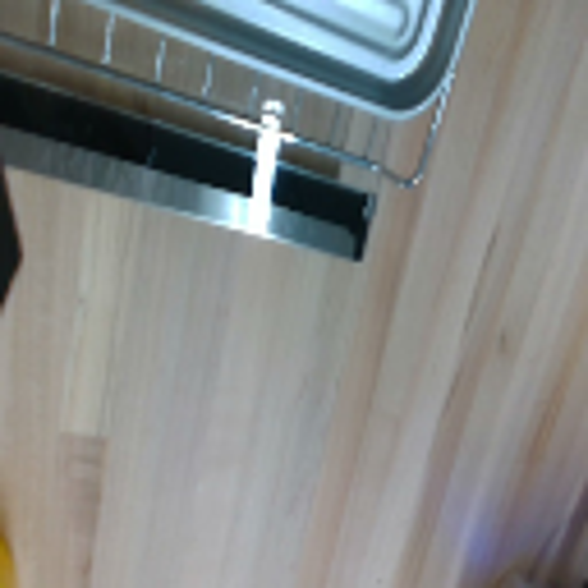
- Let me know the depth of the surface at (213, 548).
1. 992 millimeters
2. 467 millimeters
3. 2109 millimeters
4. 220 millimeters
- 2
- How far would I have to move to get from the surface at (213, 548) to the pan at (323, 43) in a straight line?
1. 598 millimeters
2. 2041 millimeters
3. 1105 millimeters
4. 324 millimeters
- 4
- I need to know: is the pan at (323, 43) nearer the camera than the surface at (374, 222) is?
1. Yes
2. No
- 1
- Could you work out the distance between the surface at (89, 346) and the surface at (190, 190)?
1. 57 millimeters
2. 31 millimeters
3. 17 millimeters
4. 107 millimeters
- 4
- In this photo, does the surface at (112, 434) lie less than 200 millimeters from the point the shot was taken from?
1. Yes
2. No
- 2
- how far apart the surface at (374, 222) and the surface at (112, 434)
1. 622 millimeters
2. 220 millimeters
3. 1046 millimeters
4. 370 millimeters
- 2
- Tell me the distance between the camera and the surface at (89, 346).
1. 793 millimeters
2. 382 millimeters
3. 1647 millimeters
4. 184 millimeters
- 2
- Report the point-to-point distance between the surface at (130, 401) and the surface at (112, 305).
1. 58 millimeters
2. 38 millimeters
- 1
